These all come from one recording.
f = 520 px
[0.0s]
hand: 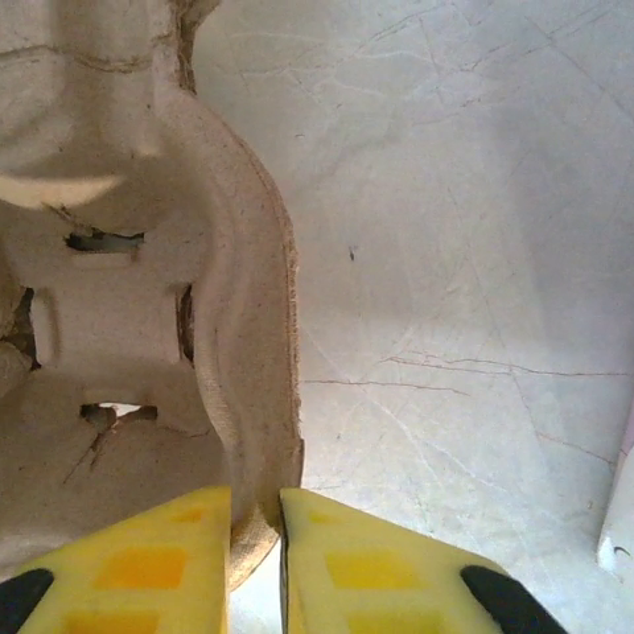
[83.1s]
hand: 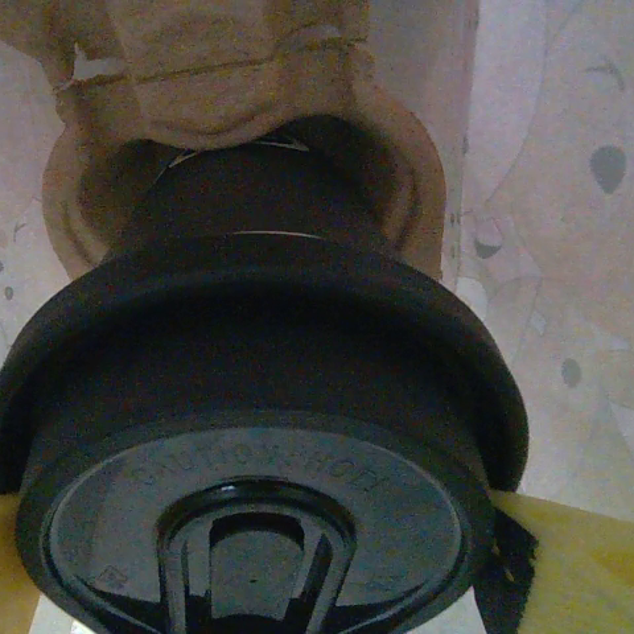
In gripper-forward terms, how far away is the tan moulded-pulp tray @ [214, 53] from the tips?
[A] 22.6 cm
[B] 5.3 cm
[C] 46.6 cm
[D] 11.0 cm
[B] 5.3 cm
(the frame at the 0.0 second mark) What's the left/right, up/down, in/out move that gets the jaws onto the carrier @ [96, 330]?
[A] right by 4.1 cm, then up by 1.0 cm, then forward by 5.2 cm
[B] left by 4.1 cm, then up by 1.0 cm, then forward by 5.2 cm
[B] left by 4.1 cm, then up by 1.0 cm, then forward by 5.2 cm
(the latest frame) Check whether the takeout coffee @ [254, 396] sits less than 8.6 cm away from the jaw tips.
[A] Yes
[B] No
[A] Yes
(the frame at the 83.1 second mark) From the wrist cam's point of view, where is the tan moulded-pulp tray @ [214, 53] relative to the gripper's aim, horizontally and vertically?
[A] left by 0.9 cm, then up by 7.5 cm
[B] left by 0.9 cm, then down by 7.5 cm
[A] left by 0.9 cm, then up by 7.5 cm
